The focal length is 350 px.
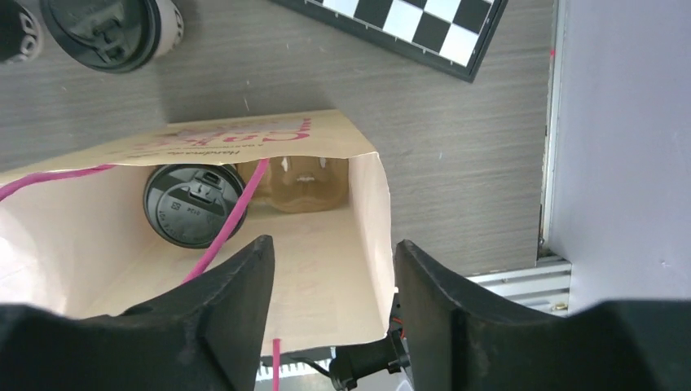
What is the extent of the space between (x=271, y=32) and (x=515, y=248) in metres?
0.434

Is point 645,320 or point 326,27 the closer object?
point 645,320

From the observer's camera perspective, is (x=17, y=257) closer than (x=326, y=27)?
Yes

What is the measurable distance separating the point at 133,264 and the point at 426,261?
29.6 cm

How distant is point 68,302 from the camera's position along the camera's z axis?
23.3 centimetres

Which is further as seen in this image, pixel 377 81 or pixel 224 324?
pixel 377 81

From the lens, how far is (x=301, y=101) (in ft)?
1.400

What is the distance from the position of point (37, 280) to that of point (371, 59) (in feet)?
1.222

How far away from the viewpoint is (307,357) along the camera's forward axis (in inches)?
20.35

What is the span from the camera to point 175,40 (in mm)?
366

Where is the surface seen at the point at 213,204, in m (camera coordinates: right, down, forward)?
(-0.115, 0.004, 0.317)

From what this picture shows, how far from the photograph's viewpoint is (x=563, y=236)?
0.523m

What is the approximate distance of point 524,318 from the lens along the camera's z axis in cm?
6.3

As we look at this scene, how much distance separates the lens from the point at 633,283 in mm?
406

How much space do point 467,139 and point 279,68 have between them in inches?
9.91

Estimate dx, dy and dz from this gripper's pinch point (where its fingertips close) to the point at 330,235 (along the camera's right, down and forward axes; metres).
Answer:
(-0.008, 0.019, 0.215)

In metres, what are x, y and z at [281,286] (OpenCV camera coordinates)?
(-0.047, 0.069, 0.280)

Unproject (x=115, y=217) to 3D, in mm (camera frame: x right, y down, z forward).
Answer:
(-187, 15, 290)

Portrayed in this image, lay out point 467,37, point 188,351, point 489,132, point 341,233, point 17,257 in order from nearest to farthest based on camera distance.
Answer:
point 188,351, point 17,257, point 341,233, point 467,37, point 489,132

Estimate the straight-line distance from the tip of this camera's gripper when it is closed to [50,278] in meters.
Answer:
0.196

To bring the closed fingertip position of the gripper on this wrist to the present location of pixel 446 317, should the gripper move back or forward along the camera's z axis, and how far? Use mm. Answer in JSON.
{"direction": "back", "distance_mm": 72}

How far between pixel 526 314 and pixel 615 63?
44.5 centimetres

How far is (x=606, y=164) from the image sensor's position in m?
0.420

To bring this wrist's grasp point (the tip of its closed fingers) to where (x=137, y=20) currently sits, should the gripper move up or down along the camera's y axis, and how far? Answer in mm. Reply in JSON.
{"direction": "up", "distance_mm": 163}

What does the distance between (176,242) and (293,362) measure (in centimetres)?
30.0

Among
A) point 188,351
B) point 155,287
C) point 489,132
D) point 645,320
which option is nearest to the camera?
point 645,320

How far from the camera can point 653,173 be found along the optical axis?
1.177ft
